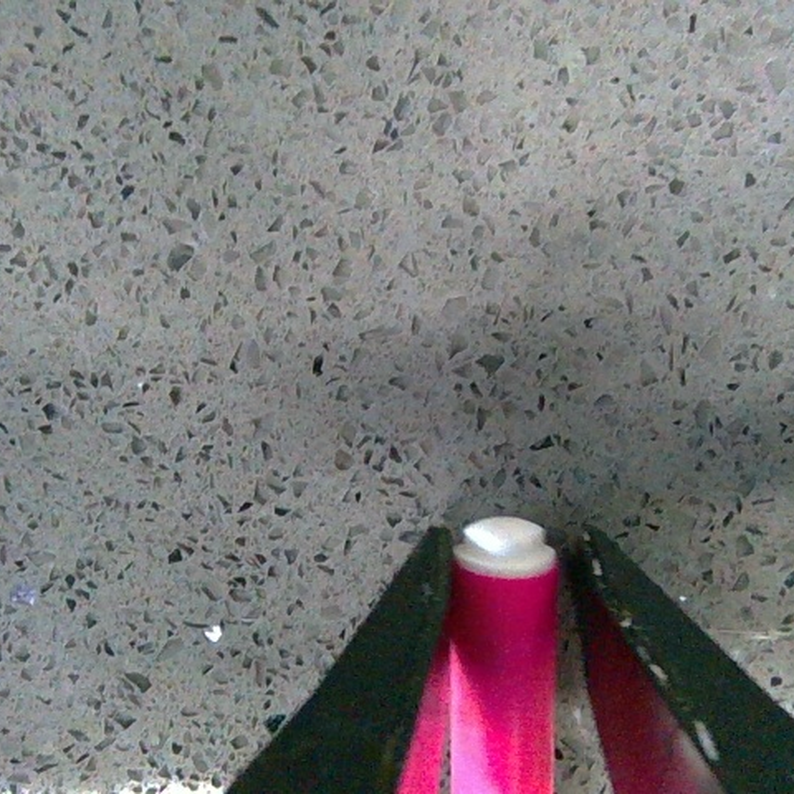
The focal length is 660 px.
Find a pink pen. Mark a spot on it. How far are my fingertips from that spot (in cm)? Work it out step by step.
Where the fingertips would meet: pixel (497, 553), depth ≈ 10.0 cm
Pink pen: pixel (505, 569), depth ≈ 8.5 cm
Forward = object depth - fingertip depth = 8.5 - 10.0 = -1.5 cm
Right of the fingertips ≈ 0.0 cm
Down from the fingertips ≈ -0.1 cm
Distance = sqrt(forward^2 + right^2 + down^2) = sqrt((-1.5)^2 + 0.0^2 + (-0.1)^2) = 1.5 cm
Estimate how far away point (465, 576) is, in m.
0.087
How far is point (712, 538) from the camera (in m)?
0.097
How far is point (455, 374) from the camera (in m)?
0.098
